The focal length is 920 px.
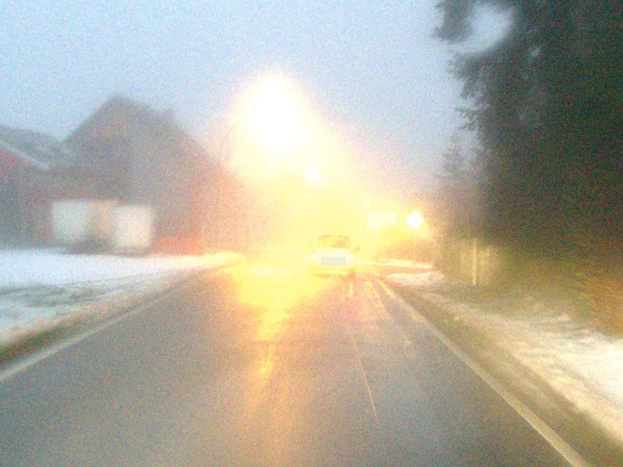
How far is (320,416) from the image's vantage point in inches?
285

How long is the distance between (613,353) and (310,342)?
12.3 ft

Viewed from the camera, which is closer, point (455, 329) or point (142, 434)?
point (142, 434)

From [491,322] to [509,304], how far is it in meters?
2.55

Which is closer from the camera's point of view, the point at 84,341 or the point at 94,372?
the point at 94,372

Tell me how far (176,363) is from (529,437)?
4314 millimetres

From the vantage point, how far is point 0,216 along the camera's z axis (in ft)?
173

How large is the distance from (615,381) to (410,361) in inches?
928

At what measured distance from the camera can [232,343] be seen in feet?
37.1

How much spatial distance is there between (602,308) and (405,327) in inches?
799

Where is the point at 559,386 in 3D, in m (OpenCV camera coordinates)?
(2.33, 1.37, 8.49)

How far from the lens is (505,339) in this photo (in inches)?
470

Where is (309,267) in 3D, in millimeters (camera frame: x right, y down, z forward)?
(-62, 1078, 30668)

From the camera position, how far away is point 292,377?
28.7ft

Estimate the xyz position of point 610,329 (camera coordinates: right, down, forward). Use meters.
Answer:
(3.86, 1.19, 11.67)

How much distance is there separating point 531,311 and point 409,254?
1688cm

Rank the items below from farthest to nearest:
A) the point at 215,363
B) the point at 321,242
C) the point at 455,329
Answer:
the point at 321,242 → the point at 455,329 → the point at 215,363

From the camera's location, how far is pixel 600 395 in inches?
300

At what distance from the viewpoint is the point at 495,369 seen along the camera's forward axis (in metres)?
9.54

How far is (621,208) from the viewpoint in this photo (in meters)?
11.0

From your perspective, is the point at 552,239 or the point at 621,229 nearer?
the point at 621,229

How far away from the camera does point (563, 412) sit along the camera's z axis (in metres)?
7.51

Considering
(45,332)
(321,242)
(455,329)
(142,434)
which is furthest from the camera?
(321,242)
